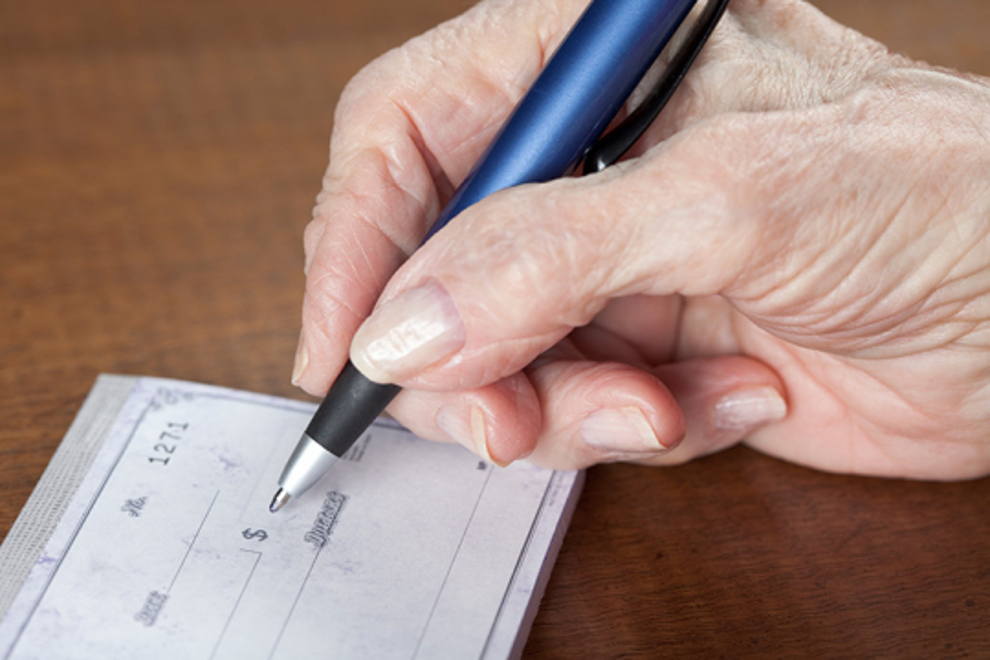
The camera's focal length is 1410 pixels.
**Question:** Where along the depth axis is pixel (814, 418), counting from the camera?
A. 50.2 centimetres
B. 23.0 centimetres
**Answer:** B. 23.0 centimetres

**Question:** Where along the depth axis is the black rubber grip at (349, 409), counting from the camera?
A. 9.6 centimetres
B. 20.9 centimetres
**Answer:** B. 20.9 centimetres

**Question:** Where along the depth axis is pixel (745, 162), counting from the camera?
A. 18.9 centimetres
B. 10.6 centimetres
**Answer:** A. 18.9 centimetres

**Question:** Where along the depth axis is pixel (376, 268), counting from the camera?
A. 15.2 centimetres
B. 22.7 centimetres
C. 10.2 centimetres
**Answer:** B. 22.7 centimetres

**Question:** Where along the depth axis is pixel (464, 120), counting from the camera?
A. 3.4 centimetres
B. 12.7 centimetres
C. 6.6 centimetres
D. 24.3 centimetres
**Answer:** D. 24.3 centimetres

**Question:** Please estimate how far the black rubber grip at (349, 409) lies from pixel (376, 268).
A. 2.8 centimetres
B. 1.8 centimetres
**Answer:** A. 2.8 centimetres

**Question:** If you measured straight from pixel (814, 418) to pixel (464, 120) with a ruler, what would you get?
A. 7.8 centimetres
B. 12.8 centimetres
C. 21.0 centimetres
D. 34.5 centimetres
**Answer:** A. 7.8 centimetres

